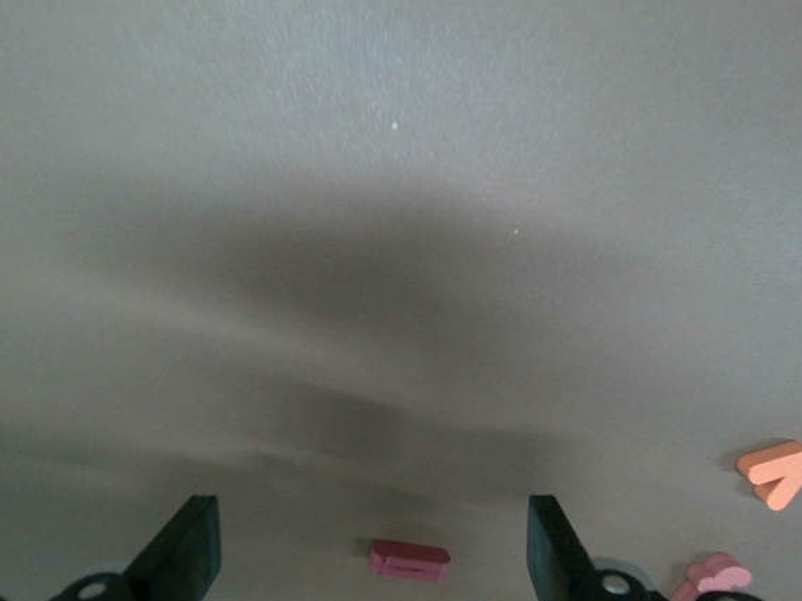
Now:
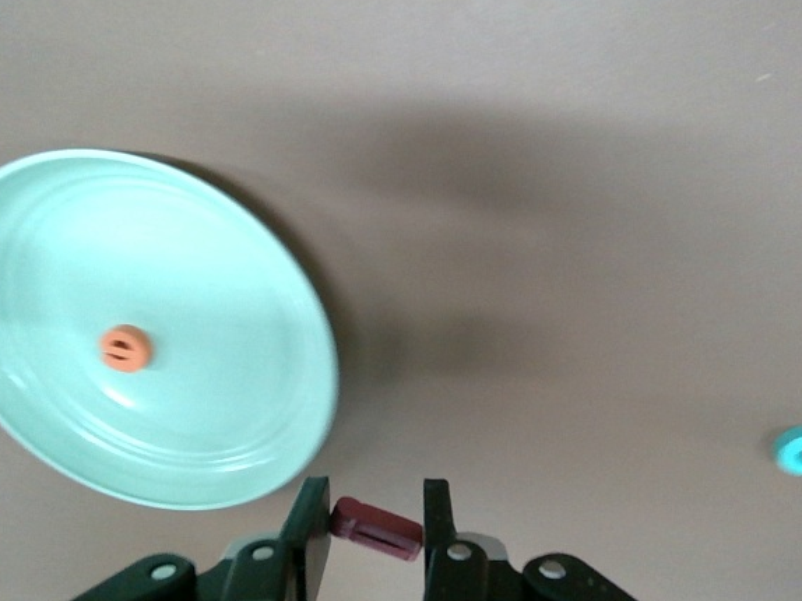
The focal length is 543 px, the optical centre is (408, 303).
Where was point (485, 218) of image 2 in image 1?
[16, 264]
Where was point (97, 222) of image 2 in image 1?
out of view
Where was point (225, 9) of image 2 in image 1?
out of view
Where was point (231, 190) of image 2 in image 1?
out of view
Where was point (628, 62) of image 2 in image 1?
[217, 72]
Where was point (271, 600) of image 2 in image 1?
on the gripper
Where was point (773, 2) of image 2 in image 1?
[401, 32]
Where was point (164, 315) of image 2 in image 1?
out of view
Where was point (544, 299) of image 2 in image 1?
[112, 397]
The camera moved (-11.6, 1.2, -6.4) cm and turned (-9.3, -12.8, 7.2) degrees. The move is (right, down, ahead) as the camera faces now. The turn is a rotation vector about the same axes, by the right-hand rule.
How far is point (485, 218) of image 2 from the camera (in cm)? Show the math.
In image 1: (16, 264)
Lens distortion: small
Corrected for the turn = (16, 264) rotated by (9.3, 12.8, -7.2) degrees = (166, 222)
Parallax in x = 166 - 485 = -319 px
Pixels from centre = 166 - 408 = -242 px
Depth = (focal length × move right - pixels from centre × move ahead) / parallax = (543 × (-11.6) - (-242) × (-6.4)) / (-319) = (-6298.8 - 1548.8) / (-319) = -7847.6 / (-319) = 24.6 cm
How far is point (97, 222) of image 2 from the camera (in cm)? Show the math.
In image 1: out of view, so can't triangulate
Estimated depth ≈ 25.7 cm
